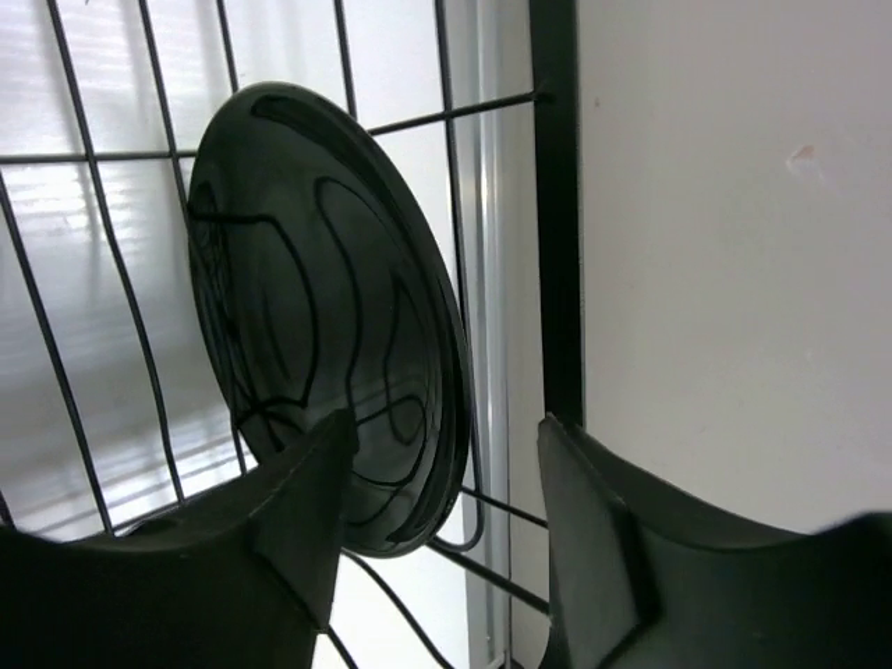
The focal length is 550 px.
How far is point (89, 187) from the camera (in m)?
0.191
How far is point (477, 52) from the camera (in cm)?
30.9
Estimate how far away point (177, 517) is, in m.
0.078
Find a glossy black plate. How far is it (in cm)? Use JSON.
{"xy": [289, 237], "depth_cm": 16.4}
